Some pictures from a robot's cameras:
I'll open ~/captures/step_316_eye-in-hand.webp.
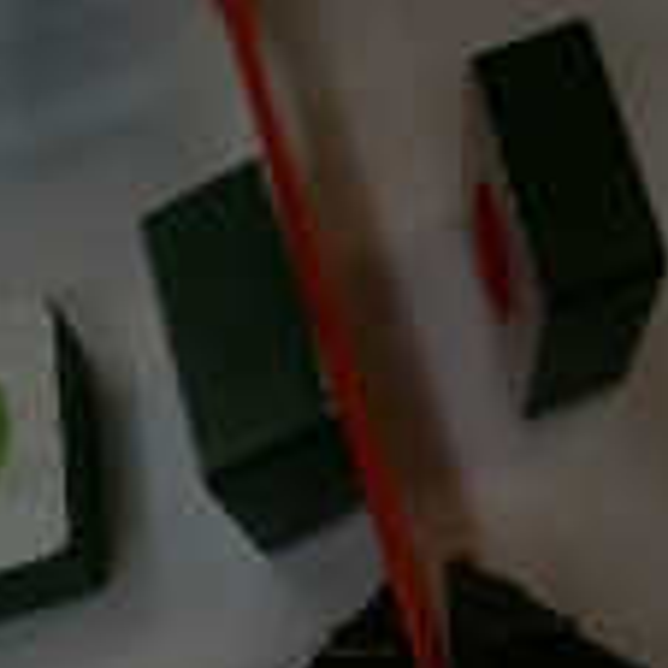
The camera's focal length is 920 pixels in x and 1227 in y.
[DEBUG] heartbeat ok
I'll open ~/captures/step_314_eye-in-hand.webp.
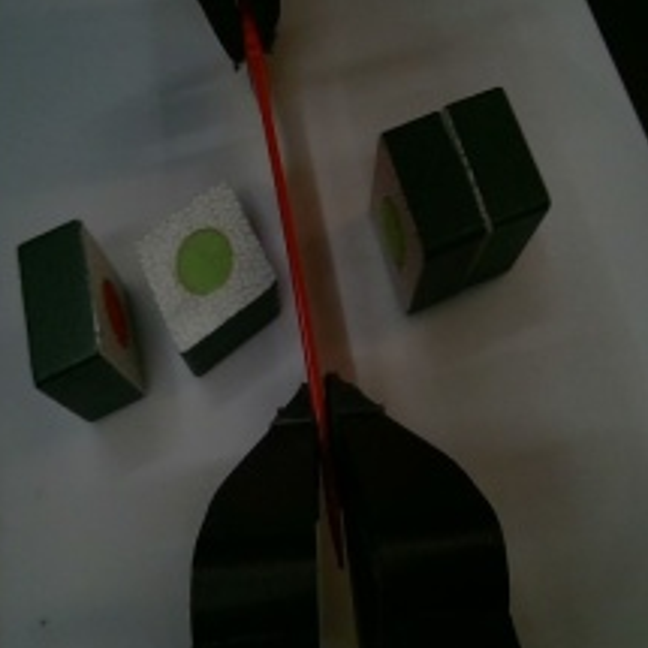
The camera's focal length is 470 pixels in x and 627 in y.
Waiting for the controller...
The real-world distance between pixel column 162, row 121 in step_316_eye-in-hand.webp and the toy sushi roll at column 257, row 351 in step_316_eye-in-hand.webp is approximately 8 cm.
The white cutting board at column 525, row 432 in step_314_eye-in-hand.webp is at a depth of 16 cm.
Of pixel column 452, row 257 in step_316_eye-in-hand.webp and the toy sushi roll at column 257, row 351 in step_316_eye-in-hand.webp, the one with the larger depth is pixel column 452, row 257 in step_316_eye-in-hand.webp.
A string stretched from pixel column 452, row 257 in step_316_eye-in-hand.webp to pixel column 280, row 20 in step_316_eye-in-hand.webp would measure 5 cm.
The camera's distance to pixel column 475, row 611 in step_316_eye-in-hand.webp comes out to 11 cm.
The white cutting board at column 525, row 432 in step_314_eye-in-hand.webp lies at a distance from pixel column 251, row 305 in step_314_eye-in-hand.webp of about 10 cm.
